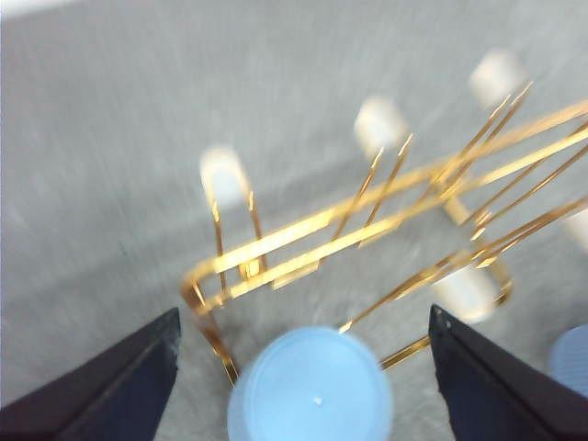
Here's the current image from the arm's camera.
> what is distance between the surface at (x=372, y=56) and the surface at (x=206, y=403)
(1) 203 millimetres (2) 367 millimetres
2
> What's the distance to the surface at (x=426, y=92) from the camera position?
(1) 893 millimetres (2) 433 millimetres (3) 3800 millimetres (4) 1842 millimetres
2
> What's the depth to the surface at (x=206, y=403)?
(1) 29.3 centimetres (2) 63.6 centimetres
1
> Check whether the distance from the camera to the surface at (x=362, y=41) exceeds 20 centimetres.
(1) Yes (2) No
1
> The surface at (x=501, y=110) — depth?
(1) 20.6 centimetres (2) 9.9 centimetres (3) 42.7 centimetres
3
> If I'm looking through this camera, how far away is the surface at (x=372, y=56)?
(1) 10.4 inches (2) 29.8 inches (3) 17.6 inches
3
